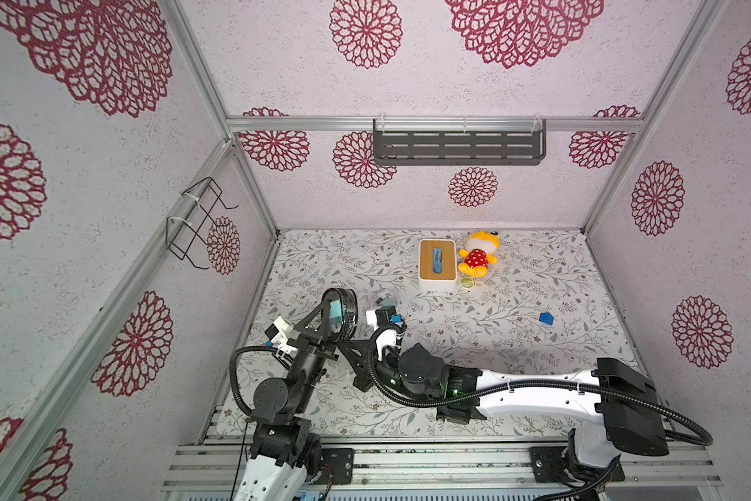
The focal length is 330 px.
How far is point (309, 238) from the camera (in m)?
1.218
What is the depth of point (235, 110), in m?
0.928
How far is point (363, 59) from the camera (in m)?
0.832
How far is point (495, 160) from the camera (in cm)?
95.2
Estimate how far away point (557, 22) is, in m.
0.776
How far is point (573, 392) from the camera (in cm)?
45.5
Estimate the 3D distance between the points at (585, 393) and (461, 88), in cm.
78.8
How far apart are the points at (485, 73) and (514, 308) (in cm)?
66.9
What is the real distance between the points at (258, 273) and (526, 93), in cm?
103.1
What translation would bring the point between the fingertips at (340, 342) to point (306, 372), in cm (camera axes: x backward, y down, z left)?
3.5, 4.7, 5.6
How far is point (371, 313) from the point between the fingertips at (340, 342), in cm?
11.3
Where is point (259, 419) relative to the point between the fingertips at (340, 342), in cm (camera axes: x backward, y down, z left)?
13.0, 8.9, 9.8
